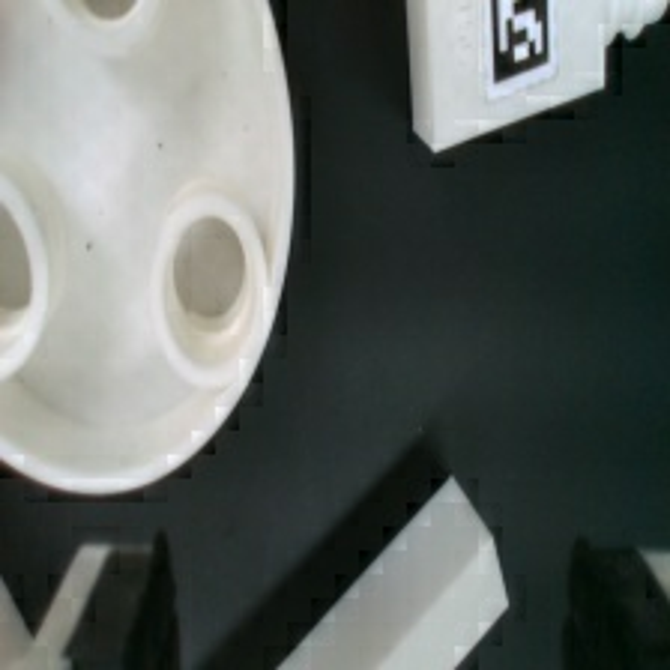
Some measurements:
Question: How far is it from the spot at pixel (34, 291) over to the white block at (420, 575)?
Answer: 0.14 m

Question: Need to know the nearer one: the white block at (420, 575) or the spot at pixel (246, 133).
Answer: the spot at pixel (246, 133)

Question: Need the closer of the spot at pixel (447, 399) and the spot at pixel (97, 584) to the camera.
Answer: the spot at pixel (97, 584)

Question: From the camera, how far is the spot at pixel (258, 273)?
Answer: 0.14 m

Question: Between the spot at pixel (447, 399) and the spot at pixel (462, 258), what's the distance?
Answer: 0.03 m

